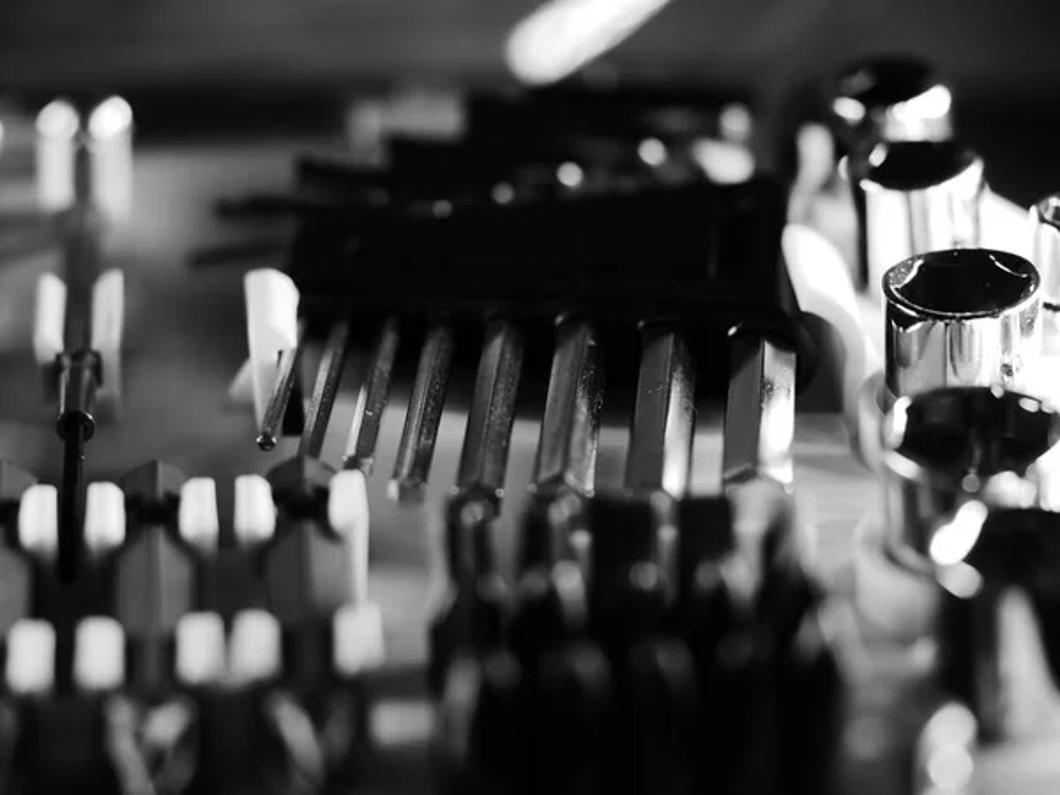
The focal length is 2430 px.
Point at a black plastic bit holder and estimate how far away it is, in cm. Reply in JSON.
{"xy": [567, 267], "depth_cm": 34.2}
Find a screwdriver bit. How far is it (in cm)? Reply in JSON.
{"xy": [152, 573], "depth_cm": 29.0}
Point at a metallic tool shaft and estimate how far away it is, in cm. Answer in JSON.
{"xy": [492, 412], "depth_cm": 31.9}
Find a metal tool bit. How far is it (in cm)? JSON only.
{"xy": [78, 375], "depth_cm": 33.6}
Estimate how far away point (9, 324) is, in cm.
36.2
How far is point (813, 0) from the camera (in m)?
0.483
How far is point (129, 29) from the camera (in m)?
0.479
